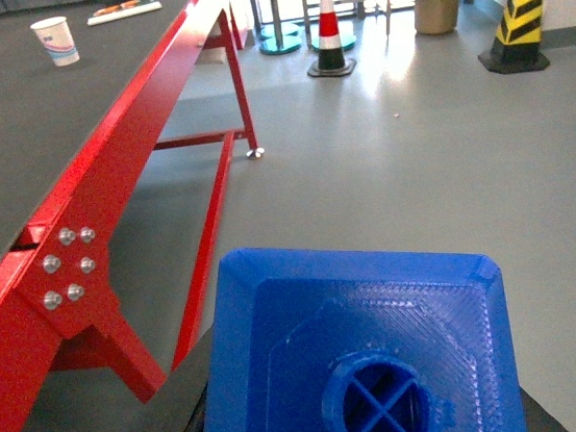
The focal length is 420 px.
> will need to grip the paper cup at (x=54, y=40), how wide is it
Approximately 6.5cm.
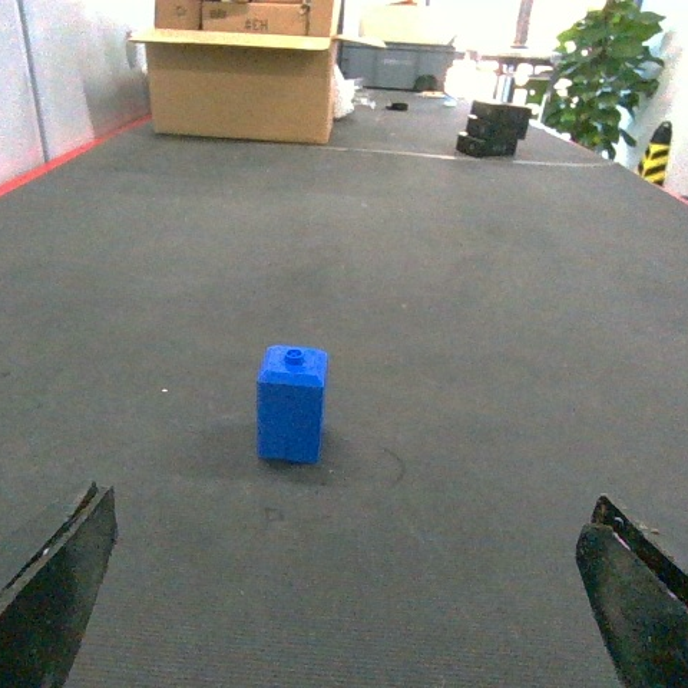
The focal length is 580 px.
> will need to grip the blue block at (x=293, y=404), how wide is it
Approximately 4.5cm.
